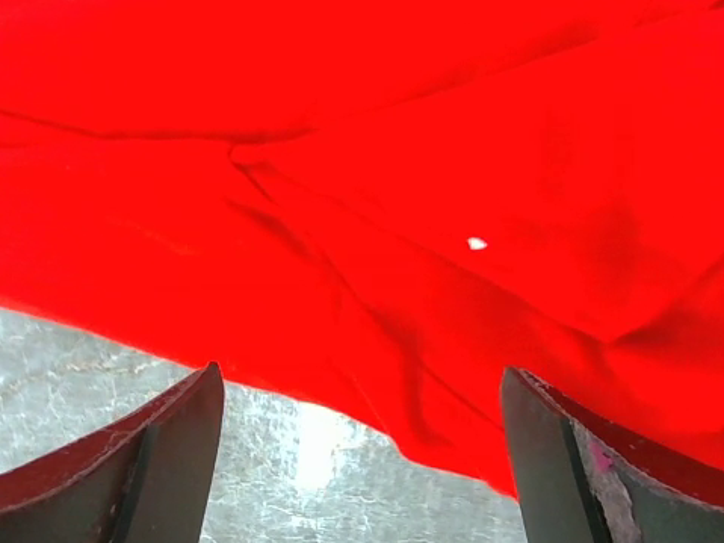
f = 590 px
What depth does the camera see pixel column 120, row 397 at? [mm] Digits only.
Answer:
264
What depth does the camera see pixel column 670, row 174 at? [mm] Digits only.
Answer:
186
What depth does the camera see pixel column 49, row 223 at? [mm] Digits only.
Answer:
260
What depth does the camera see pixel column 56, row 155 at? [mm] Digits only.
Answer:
255
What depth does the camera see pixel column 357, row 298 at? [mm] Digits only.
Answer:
223
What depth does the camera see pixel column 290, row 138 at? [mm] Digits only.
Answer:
224
